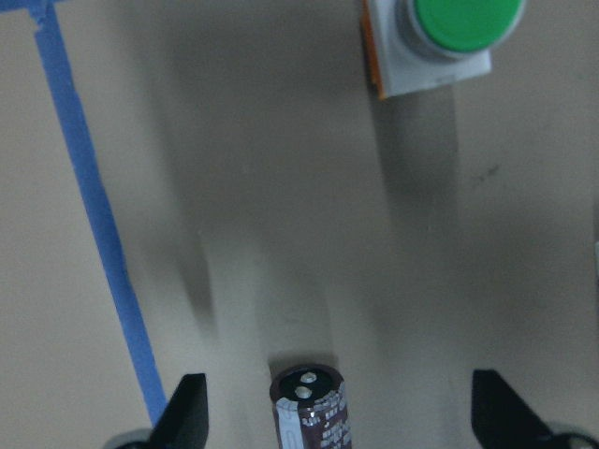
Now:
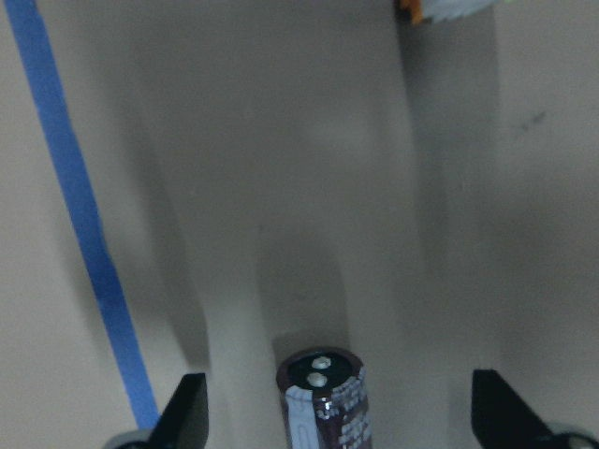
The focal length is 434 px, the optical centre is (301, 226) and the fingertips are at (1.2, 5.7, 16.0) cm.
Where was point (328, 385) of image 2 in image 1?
[312, 397]
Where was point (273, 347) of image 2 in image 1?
[268, 363]
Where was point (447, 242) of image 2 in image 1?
[417, 273]
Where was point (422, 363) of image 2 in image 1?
[398, 377]
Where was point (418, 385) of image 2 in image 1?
[394, 397]
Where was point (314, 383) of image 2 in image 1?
[300, 395]
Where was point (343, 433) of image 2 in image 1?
[324, 438]
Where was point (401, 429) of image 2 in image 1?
[378, 436]
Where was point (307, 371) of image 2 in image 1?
[295, 385]
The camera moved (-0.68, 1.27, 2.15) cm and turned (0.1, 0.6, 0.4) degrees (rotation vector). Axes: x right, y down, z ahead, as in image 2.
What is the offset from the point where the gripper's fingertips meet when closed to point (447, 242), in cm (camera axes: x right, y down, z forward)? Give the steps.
Same point in image 1: (417, 273)
Lens distortion: small
Corrected for the turn = (417, 273) rotated by (-0.1, -0.6, -0.4) degrees = (412, 273)
Shift in x = 412 - 447 = -35 px
Pixels from centre = 412 - 301 = 111 px
Depth = (focal length * move right - pixels from centre * move ahead) / shift = (434 * (-0.68) - 111 * 2.15) / (-35) = (-295.12 - 238.65) / (-35) = -533.77 / (-35) = 15.3 cm
Right of the camera = (x - centre x) * depth / focal length = (447 - 301) * 15.3 / 434 = 5.1 cm
Down from the camera = (y - centre y) * depth / focal length = (242 - 226) * 15.3 / 434 = 0.6 cm
From the fingertips = (right, down, depth) - fingertips = (5.1, 0.6, 15.3) - (1.2, 5.7, 16.0) = (3.9, -5.1, -0.7) cm
Between the fingers? no
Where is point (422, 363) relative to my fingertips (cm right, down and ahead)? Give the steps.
Same point in image 1: (398, 377)
Lens distortion: small
Corrected for the turn = (398, 377) rotated by (-0.1, -0.6, -0.4) degrees = (394, 377)
Shift in x = 394 - 422 = -28 px
Pixels from centre = 394 - 301 = 93 px
Depth = (focal length * move right - pixels from centre * move ahead) / shift = (434 * (-0.68) - 93 * 2.15) / (-28) = (-295.12 - 199.95) / (-28) = -495.07 / (-28) = 17.7 cm
Right of the camera = (x - centre x) * depth / focal length = (422 - 301) * 17.7 / 434 = 4.9 cm
Down from the camera = (y - centre y) * depth / focal length = (363 - 226) * 17.7 / 434 = 5.6 cm
From the fingertips = (right, down, depth) - fingertips = (4.9, 5.6, 17.7) - (1.2, 5.7, 16.0) = (3.7, -0.1, 1.7) cm
Between the fingers? no
